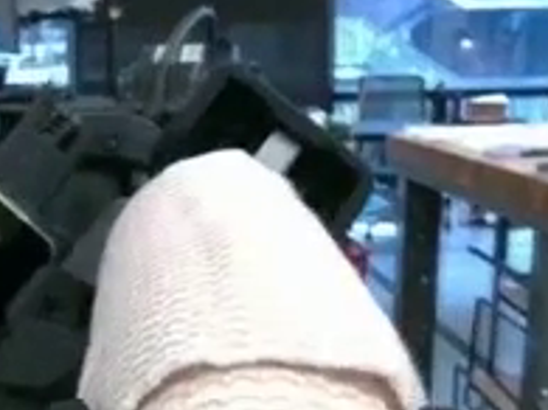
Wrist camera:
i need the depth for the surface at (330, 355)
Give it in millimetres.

From the viewpoint of this photo, the surface at (330, 355) is 97 mm away.

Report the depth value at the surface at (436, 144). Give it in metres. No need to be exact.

The z-distance from the camera to the surface at (436, 144) is 1.59 m.

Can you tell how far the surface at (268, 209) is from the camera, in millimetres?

In camera coordinates, the surface at (268, 209) has a depth of 145 mm.

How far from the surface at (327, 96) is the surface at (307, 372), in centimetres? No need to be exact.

Straight-line distance, the surface at (307, 372) to the surface at (327, 96): 519 cm.

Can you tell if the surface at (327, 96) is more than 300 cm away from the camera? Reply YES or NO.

YES.

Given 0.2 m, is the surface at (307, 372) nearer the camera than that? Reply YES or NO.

YES.

